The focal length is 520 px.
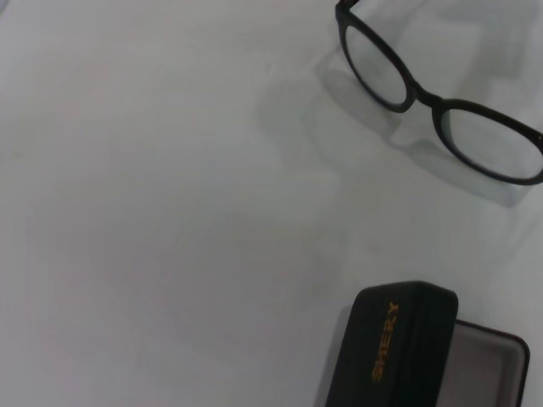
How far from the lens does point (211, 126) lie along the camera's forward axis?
0.337 metres

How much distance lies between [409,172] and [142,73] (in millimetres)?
198

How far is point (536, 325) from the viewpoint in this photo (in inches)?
9.95

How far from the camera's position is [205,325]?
0.948 ft

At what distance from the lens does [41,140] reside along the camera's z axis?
365 millimetres

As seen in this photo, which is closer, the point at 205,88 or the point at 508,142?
the point at 508,142

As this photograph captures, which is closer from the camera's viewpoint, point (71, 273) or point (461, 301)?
point (461, 301)

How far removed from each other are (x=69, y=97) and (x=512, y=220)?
0.300 m

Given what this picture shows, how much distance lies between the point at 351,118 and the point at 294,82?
47 mm

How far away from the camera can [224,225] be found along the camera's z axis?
30.9cm

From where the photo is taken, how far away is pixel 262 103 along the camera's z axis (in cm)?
33.5

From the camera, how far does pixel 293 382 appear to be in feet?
0.877

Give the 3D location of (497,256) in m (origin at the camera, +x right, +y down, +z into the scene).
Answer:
(0.119, 0.026, 0.268)

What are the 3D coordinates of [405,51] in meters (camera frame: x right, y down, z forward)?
(0.087, -0.096, 0.324)

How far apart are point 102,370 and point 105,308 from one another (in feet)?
0.114

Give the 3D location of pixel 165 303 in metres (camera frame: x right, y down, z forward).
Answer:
(-0.058, 0.056, 0.299)

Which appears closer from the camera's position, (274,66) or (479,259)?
(479,259)

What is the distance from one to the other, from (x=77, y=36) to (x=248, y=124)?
16.3 cm

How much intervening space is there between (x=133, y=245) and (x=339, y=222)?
126 millimetres

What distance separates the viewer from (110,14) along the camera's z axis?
394 millimetres

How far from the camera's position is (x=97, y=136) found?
0.355 metres
